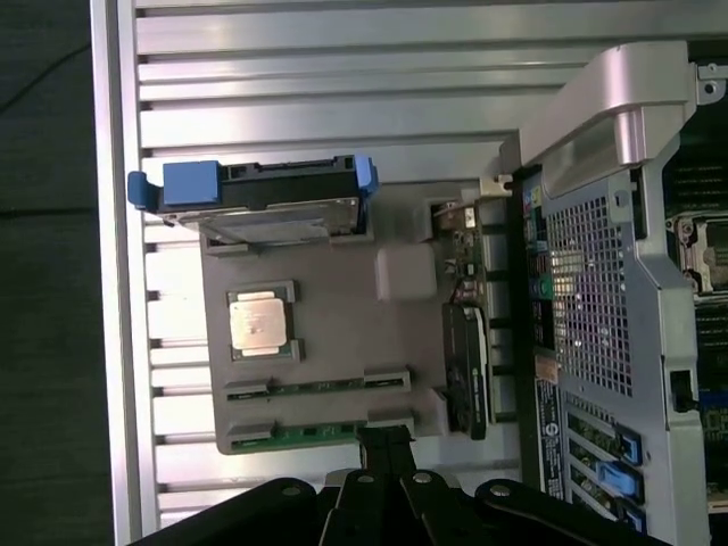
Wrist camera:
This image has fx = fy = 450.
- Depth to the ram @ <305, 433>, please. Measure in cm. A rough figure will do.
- 35 centimeters
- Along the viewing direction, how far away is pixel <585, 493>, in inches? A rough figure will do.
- 13 inches
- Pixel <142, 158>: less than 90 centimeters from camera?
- yes
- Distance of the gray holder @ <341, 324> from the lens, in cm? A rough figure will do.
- 37 centimeters
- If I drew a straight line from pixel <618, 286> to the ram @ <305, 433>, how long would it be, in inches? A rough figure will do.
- 10 inches
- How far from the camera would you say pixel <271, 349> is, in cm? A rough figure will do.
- 35 centimeters
